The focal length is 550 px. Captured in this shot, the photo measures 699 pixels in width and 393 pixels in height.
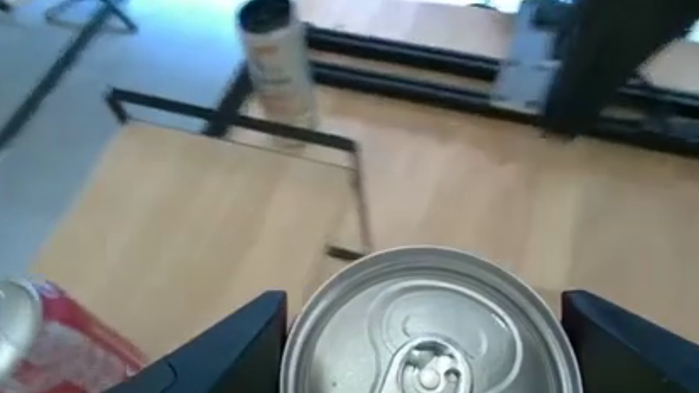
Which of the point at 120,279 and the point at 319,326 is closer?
the point at 319,326

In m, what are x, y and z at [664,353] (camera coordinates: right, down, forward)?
(0.043, 0.022, 0.073)

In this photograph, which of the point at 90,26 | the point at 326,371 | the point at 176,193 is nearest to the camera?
the point at 326,371

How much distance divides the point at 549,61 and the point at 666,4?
0.48 meters

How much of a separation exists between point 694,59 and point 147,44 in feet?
5.75

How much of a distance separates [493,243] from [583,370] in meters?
0.44

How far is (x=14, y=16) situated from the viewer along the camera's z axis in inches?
82.20

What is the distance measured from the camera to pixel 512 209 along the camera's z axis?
53.8 cm

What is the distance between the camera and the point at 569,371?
8.9 cm

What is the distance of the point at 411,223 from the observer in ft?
1.77

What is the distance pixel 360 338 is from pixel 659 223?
509 millimetres

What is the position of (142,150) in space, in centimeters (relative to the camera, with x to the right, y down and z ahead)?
(-16.0, -3.5, 42.8)

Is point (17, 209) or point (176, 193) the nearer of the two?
point (176, 193)

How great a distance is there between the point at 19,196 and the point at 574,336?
180.4cm

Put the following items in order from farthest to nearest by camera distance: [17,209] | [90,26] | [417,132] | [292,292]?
[90,26]
[17,209]
[417,132]
[292,292]

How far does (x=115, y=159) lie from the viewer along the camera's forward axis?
426 mm

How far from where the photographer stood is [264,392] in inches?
3.38

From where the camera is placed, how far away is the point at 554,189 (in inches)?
21.51

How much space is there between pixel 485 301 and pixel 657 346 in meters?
0.03

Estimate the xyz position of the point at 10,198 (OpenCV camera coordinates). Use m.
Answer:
(-0.979, 0.006, 1.595)

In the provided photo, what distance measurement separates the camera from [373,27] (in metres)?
0.70

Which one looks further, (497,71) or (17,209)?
(17,209)

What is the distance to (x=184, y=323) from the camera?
1.137ft
